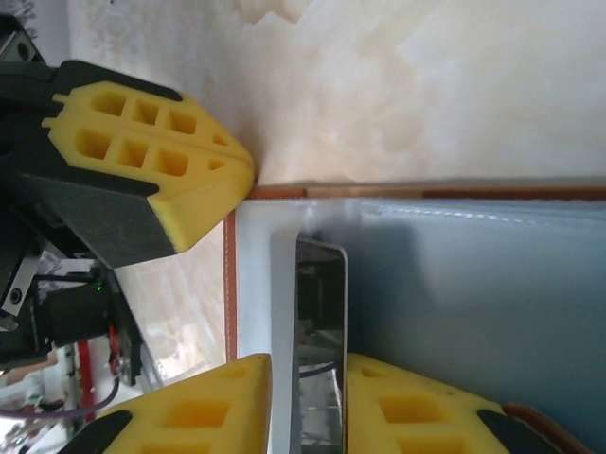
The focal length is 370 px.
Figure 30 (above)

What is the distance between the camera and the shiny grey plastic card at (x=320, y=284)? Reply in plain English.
The depth is 9.4 centimeters.
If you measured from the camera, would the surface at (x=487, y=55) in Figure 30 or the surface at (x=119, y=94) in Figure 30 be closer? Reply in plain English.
The surface at (x=487, y=55) in Figure 30, by the look of it.
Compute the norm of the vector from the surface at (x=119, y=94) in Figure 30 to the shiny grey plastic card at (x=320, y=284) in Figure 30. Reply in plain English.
9.6 centimeters or so.
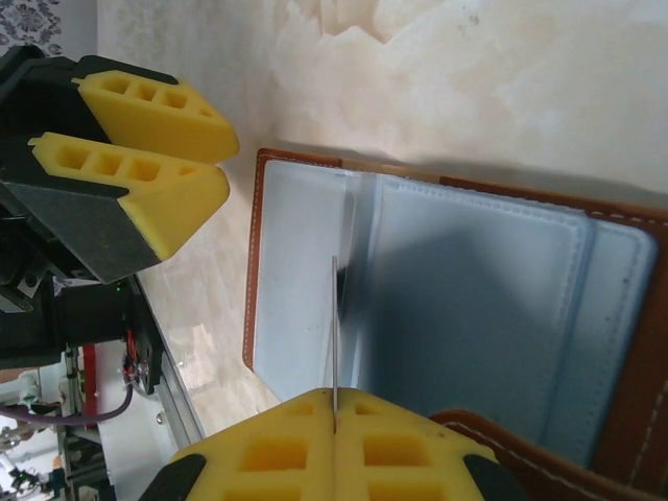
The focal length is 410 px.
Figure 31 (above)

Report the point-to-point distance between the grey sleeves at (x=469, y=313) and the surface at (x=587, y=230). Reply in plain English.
Looks like 3.0 centimeters.
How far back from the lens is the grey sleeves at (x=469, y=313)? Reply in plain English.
9.4 centimeters, roughly.
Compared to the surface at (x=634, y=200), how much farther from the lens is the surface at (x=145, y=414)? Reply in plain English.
About 37.1 centimeters further away.
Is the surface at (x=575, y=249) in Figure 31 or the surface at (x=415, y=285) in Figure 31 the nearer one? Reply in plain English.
The surface at (x=575, y=249) in Figure 31, by the look of it.
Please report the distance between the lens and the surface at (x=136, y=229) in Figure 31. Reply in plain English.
I'd say 14.7 centimeters.
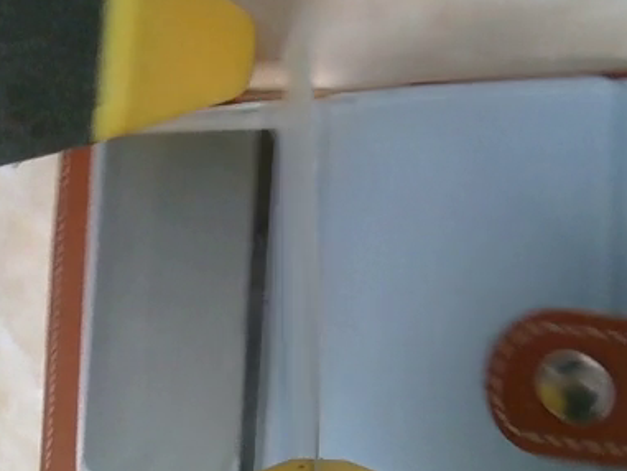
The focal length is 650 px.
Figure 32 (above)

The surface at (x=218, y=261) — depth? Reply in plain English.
It's 15.4 centimeters away.
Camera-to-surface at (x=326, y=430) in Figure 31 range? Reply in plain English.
It's about 7.1 centimeters away.
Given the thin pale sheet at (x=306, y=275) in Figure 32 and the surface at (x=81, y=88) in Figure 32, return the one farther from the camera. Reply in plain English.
The thin pale sheet at (x=306, y=275) in Figure 32, by depth.
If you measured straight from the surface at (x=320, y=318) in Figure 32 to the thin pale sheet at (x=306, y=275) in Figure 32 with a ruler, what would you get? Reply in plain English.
~1.0 centimeters
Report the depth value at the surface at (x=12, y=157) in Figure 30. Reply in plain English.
I'd estimate 10.3 centimeters.
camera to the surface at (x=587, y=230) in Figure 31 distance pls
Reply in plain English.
Roughly 7.4 centimeters.
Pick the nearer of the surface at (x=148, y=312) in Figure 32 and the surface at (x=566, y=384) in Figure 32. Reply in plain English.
The surface at (x=566, y=384) in Figure 32 is nearer the lens.
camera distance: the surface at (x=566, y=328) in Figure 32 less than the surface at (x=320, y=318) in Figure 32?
yes
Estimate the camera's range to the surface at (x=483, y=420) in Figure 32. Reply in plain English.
I'd estimate 11.7 centimeters.
